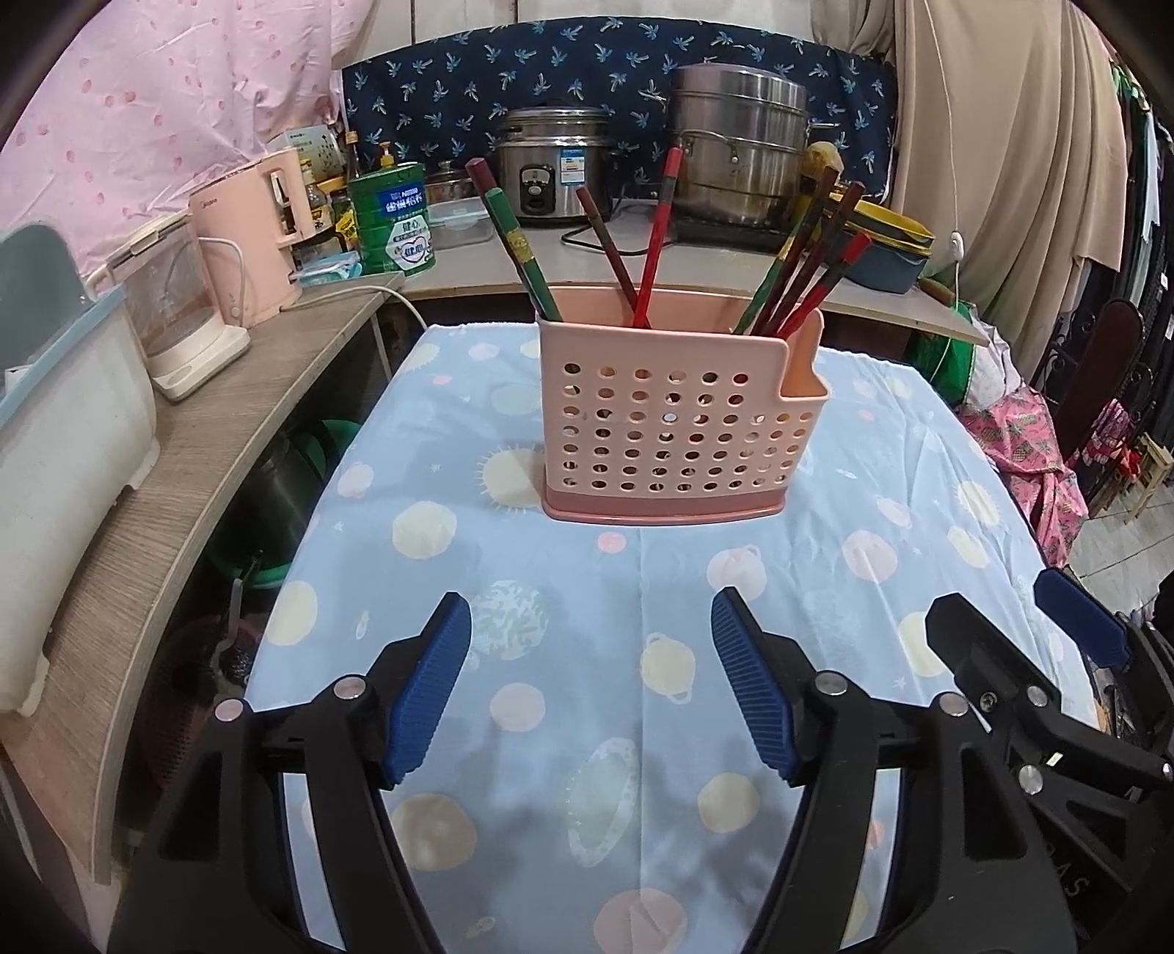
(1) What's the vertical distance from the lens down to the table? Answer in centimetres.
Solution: The camera is 24.9 cm above the table.
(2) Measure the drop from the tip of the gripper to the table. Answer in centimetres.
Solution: To bring its tips level with the table, the hand must descend 13.0 cm.
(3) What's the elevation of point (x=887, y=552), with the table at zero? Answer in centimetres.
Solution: Measured up from the table, point (x=887, y=552) is at 0.0 cm.
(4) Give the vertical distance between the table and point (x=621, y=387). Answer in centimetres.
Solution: Point (x=621, y=387) is 10.6 cm above the table.
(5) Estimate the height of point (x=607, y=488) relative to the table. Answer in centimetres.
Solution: Measured up from the table, point (x=607, y=488) is at 2.8 cm.
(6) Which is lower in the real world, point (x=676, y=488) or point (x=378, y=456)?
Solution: Of point (x=676, y=488) and point (x=378, y=456), point (x=378, y=456) is lower.
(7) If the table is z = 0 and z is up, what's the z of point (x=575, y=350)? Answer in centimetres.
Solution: Point (x=575, y=350) is 12.7 cm above the table.
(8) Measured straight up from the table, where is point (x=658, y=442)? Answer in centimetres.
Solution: Measured up from the table, point (x=658, y=442) is at 6.8 cm.
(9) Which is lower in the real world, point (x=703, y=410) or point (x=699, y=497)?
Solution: The one that's lower is point (x=699, y=497).
